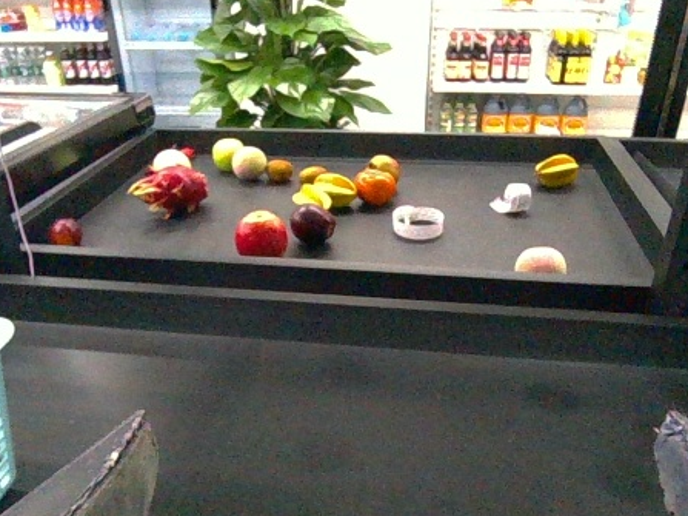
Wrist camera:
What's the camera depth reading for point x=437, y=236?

Approx. 1173mm

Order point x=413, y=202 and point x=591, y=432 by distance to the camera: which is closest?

Point x=591, y=432

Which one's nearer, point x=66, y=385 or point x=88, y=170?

Point x=66, y=385

